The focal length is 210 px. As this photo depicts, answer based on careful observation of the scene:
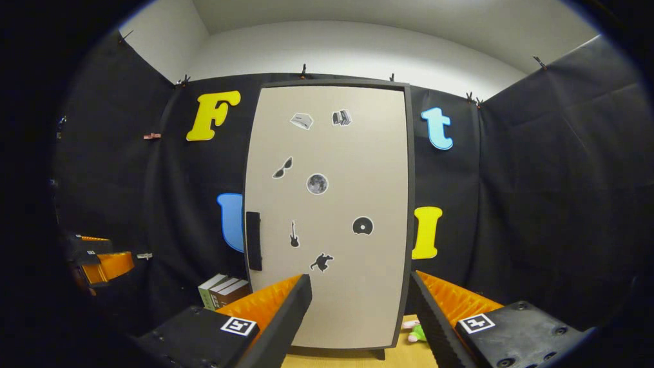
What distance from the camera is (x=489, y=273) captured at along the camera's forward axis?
29.18 inches

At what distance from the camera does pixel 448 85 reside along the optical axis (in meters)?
1.019

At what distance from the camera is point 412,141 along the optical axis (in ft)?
1.370

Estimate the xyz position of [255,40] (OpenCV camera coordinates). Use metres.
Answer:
(-0.432, -0.876, 0.828)

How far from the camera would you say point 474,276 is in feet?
2.747

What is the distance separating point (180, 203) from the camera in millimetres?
651

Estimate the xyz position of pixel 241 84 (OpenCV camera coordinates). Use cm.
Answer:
(-39.4, -49.2, 76.5)

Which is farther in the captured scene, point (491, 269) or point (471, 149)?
point (471, 149)

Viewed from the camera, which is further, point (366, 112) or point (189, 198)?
point (189, 198)

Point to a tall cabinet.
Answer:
(329, 216)

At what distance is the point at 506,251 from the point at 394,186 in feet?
2.776

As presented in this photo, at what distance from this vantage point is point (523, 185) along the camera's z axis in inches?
24.32

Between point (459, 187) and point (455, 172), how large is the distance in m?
0.093

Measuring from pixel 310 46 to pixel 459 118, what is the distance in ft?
3.202

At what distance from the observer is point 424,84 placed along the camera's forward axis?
3.259 feet

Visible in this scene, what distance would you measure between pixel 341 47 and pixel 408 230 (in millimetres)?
1129

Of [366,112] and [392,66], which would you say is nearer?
[366,112]

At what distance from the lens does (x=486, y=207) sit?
881 millimetres
